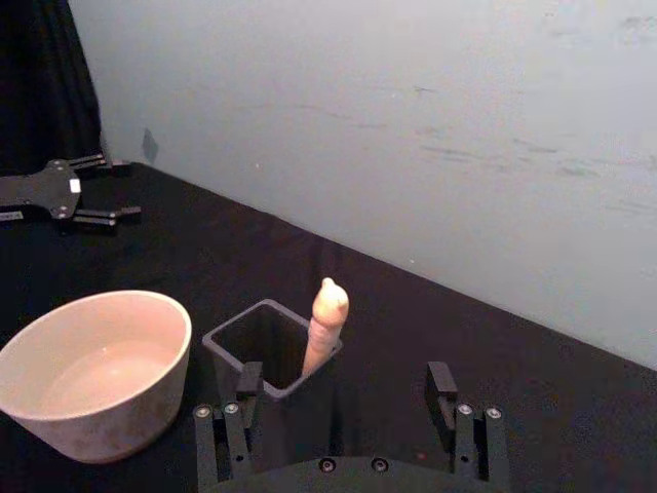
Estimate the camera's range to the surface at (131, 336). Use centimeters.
I'd estimate 35.7 centimeters.
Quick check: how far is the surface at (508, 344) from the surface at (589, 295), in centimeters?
Straight line: 9.2 centimeters.
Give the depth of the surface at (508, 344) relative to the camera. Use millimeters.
It's about 399 millimeters away.
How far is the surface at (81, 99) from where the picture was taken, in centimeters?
Somewhere near 89.2 centimeters.
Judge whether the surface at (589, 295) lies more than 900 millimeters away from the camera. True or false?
False
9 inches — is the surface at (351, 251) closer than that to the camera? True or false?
False
